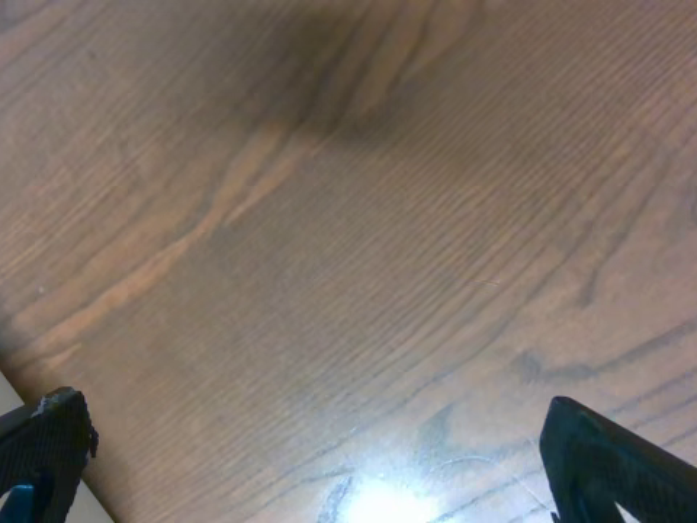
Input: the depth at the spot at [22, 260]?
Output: 34.1 cm.
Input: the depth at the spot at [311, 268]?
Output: 31.3 cm.
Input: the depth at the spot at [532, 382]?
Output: 29.2 cm.
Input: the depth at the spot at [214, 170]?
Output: 32.6 cm.
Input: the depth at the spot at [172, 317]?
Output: 32.3 cm.
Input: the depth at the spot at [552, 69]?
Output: 30.2 cm.
